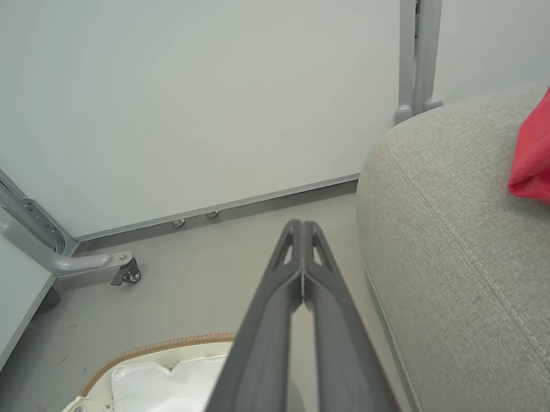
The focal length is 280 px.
Along the camera's viewing axis, the point at x=230, y=320 is 59.4cm out.
Of the point at x=543, y=269 and the point at x=236, y=36, the one with the larger depth is the point at x=236, y=36.
Measured from the camera, the point at x=456, y=297 is 21.1cm away.
From the lens, the point at x=40, y=98 is about 58.3cm away.
